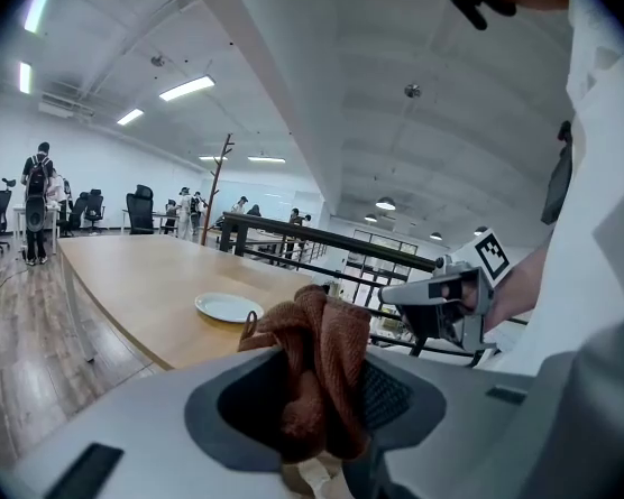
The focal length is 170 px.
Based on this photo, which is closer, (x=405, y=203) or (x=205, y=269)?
(x=205, y=269)

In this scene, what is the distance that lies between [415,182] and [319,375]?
503.3 cm

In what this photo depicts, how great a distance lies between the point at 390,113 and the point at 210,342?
364.8 centimetres

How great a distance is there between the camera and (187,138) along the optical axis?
154.82 inches

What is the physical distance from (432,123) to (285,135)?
3033 mm

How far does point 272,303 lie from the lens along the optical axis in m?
0.482

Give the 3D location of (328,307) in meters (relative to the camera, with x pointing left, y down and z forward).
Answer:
(-0.009, 0.032, 0.090)

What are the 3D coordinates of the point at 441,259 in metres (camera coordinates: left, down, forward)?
(-0.195, 0.013, 0.219)

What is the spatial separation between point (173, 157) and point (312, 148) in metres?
5.308

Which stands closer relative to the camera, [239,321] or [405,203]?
[239,321]

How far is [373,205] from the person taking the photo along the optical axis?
16.401 feet

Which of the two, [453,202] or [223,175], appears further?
[223,175]

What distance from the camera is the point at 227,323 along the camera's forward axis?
332 millimetres

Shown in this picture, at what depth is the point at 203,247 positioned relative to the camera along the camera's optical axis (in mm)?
1020

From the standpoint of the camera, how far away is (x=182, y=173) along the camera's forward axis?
488.2 centimetres

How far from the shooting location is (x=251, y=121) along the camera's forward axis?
3222mm

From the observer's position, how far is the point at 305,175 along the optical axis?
4962 millimetres

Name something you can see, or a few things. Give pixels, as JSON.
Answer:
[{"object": "cloth", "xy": [319, 350]}]
